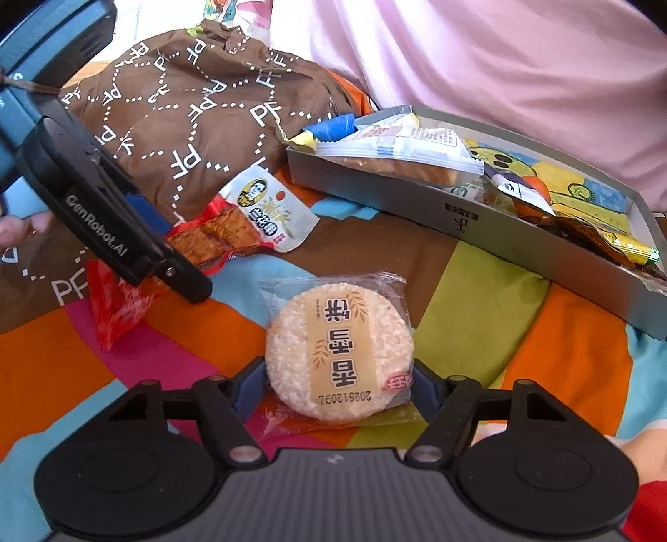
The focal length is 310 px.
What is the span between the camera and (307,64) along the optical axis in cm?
33.1

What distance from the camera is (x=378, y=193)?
223 millimetres

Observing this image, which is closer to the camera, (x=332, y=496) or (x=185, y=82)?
(x=332, y=496)

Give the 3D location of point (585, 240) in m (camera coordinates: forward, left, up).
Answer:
(0.138, -0.146, 0.029)

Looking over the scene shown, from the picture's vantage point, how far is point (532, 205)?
15.3 cm

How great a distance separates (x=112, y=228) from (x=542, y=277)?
0.233 metres

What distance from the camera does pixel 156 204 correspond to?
0.753 ft

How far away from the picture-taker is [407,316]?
0.169 meters

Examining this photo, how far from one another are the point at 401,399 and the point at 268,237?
0.136 meters

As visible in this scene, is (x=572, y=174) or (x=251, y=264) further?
(x=572, y=174)

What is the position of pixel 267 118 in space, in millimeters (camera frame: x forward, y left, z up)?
(268, 69, 170)

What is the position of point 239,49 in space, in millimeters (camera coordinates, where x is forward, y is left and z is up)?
(309, 132, 324)

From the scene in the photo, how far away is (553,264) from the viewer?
0.523 ft

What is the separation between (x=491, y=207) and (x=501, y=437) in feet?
0.493

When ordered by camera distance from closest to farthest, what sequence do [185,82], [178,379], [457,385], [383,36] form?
[457,385]
[178,379]
[185,82]
[383,36]

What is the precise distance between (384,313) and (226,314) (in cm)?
9.6

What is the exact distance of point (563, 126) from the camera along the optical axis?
0.286m

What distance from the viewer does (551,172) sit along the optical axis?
0.970 feet

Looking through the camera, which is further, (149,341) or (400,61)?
(400,61)

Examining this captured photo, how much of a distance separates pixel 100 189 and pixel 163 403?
8.5cm

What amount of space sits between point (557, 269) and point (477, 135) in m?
0.279

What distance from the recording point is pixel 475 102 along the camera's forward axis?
33.4 centimetres

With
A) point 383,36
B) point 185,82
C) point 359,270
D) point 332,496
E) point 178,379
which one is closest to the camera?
point 332,496
